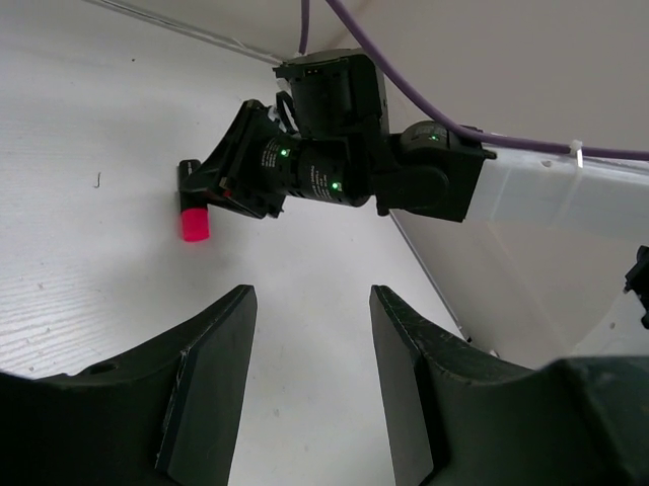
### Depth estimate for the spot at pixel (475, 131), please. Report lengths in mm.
305

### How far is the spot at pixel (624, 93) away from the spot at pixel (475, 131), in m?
0.488

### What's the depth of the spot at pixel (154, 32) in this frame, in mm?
557

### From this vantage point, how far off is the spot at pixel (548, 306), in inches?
28.9

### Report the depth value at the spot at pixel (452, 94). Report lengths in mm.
761

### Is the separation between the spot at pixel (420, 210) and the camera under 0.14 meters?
No.

